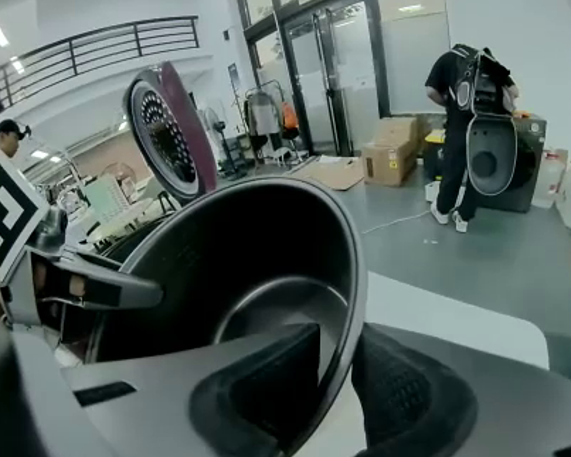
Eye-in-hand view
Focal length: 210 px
Give me the depth of the pot near (x=242, y=270). No need to be exact. Answer 'absent' if you can't see it.
Answer: 0.2 m
Where in the image do you see a person, and how far from the camera (in meters)? Answer 'absent' if you can't see it.
Answer: (x=454, y=159), 1.1 m
So how far away from us is the spot at pixel (x=369, y=197) in this picture? No need to be exact.
Answer: 2.2 m
